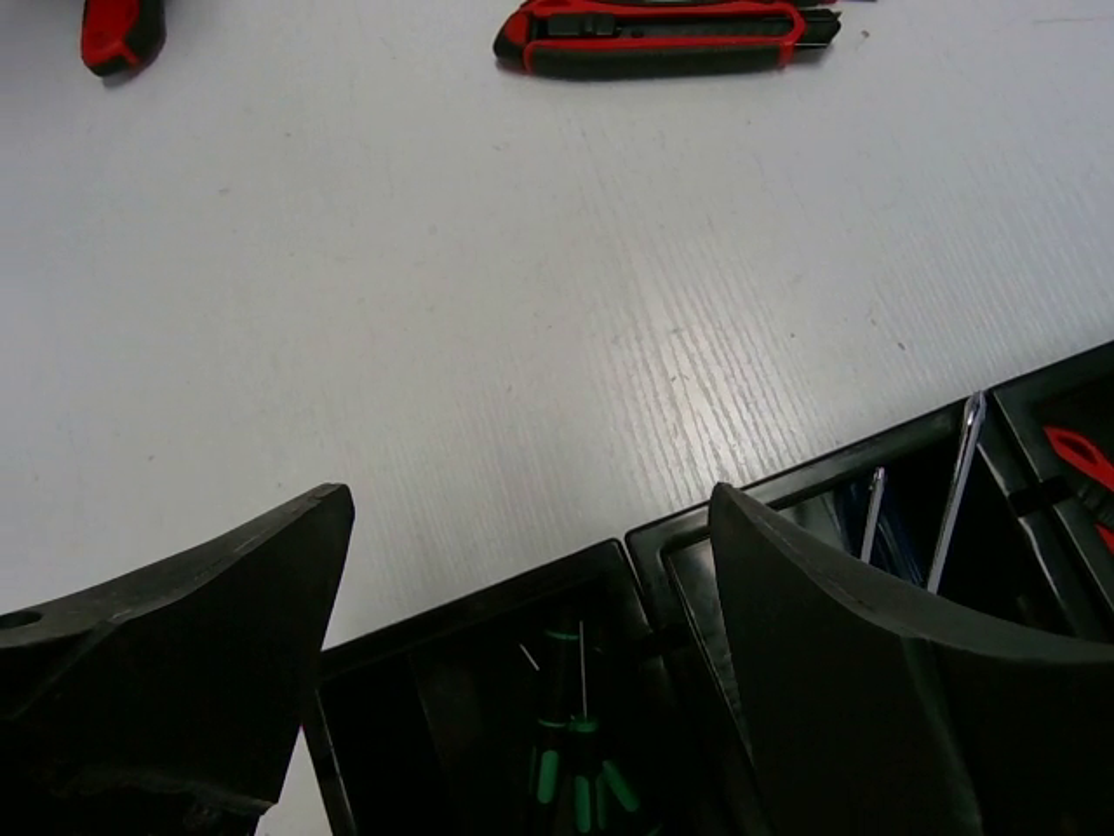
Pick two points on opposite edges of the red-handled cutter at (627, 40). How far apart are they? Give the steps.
Physical size ≈ 15.7 cm
Opposite edges: (496, 40), (831, 40)
Size in pixels = 831 − 496 = 335 px
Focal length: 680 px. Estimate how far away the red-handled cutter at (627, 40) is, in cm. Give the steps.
Depth = focal length × physical size / size in pixels = 680 × 15.7 / 335 = 31.9 cm
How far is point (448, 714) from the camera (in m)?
0.29
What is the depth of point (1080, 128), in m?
0.29
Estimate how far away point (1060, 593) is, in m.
0.20
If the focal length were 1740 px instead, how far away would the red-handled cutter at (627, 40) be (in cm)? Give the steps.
Depth = focal length × physical size / size in pixels = 1740 × 15.7 / 335 = 81.5 cm
